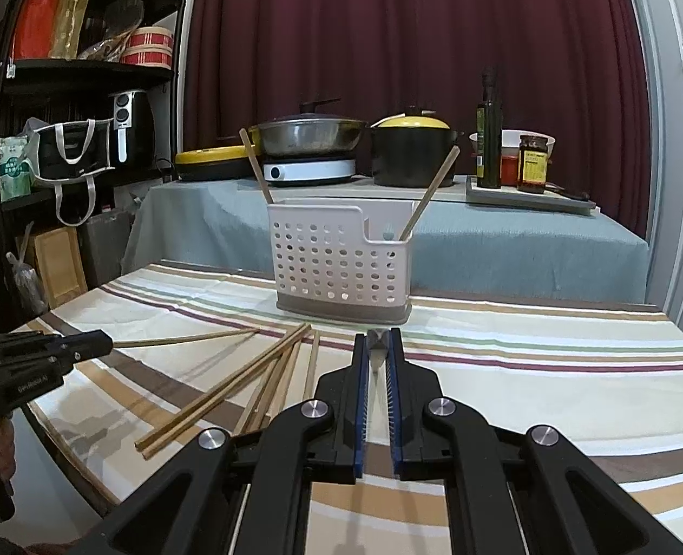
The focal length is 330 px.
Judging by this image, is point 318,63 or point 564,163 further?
point 318,63

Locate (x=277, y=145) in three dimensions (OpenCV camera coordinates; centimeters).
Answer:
(-16.3, -32.2, 76.9)

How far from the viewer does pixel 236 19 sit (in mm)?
1041

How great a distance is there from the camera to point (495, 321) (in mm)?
396

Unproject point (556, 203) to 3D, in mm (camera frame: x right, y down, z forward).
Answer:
(428, -146, 553)

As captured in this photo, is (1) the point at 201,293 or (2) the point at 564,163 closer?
(1) the point at 201,293

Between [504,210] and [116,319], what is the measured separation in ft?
2.368

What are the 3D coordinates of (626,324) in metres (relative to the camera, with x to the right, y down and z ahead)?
(0.395, 0.072, 0.336)

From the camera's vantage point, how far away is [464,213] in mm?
607

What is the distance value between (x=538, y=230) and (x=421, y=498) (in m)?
0.510

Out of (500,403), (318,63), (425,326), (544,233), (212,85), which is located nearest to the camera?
(500,403)

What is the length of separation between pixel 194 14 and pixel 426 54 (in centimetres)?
104.0

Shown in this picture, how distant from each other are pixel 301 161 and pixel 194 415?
657 mm

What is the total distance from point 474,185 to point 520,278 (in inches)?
10.54

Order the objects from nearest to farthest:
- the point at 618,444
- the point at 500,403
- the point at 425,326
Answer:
the point at 618,444 < the point at 500,403 < the point at 425,326

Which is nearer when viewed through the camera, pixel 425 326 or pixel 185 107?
pixel 425 326

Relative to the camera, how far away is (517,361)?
0.311 m

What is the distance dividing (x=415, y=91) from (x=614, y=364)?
103.1 cm

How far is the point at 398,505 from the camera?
0.177 metres

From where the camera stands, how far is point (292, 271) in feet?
1.447

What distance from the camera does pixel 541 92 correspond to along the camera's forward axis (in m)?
0.806

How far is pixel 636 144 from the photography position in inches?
24.11

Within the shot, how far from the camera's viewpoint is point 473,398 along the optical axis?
26.8 centimetres
